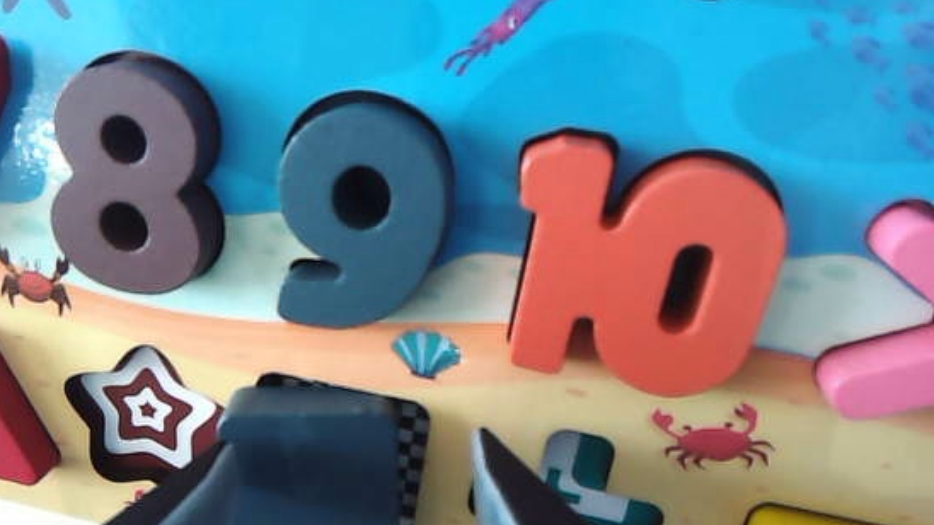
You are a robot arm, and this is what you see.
Question: Is the arm lined up on the cube, give or take 20 mm? Write 1 for yes and 0 for no.
Answer: 1

